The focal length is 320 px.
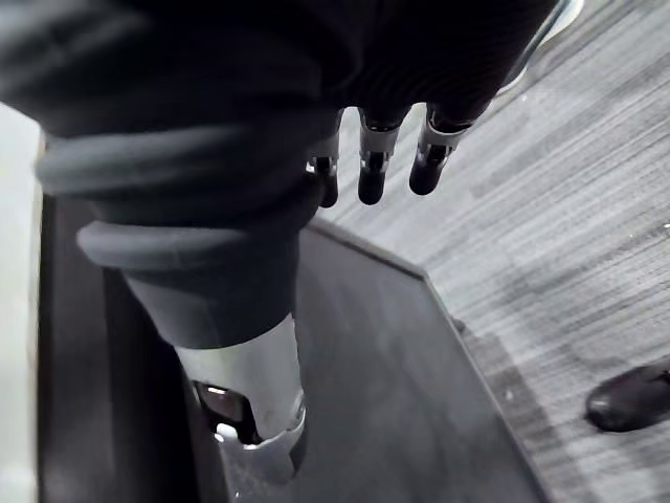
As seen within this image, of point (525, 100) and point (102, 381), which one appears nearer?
point (102, 381)

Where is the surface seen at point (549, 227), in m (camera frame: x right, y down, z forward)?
(0.394, -0.060, 0.558)

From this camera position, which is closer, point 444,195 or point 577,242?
point 577,242

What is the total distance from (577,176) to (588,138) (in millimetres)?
68

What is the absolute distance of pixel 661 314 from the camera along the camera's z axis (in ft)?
1.48

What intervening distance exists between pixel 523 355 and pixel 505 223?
240 millimetres

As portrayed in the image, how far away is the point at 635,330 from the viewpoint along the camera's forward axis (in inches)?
18.30

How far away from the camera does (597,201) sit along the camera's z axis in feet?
1.72

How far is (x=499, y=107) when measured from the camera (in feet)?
2.13

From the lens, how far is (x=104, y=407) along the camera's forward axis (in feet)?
0.23

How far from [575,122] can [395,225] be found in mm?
371

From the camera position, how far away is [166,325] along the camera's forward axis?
64mm

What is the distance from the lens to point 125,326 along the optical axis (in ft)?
0.29

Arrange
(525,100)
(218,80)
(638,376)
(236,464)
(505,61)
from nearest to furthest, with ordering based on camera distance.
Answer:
1. (218,80)
2. (505,61)
3. (236,464)
4. (638,376)
5. (525,100)

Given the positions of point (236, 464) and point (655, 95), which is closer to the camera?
point (236, 464)

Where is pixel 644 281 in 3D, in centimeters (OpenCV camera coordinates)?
(47.9, 2.9, 46.9)

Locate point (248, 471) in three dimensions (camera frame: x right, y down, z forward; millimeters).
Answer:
(-23, 62, 93)

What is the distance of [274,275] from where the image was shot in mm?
62

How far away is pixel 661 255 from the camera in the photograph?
0.46 meters

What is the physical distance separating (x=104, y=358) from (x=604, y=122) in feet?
2.46

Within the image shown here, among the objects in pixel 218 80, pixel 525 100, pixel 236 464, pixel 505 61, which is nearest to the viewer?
pixel 218 80

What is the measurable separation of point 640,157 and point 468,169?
10.39 inches

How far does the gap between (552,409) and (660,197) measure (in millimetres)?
368
